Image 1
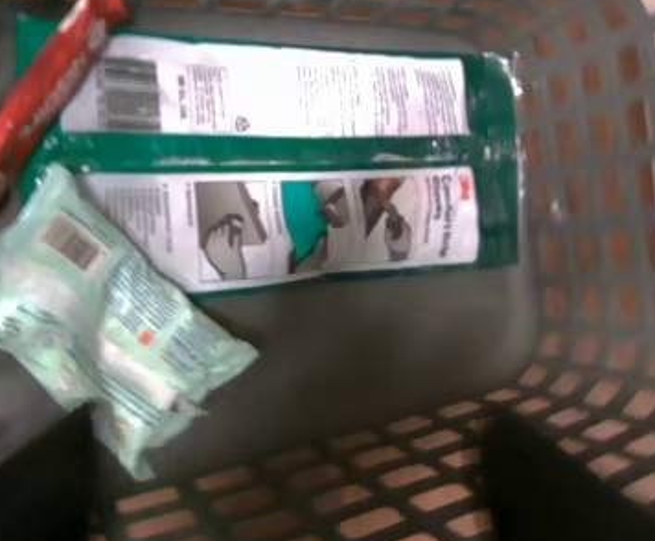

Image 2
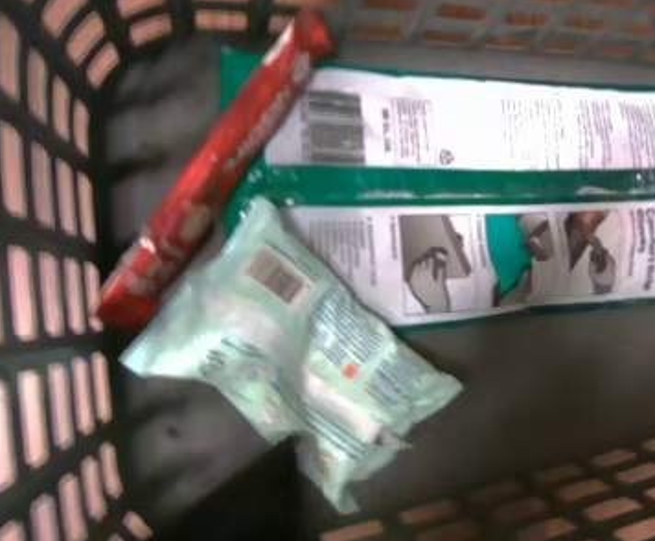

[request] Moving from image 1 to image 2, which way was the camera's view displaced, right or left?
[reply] left
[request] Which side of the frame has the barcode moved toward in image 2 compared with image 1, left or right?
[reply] right
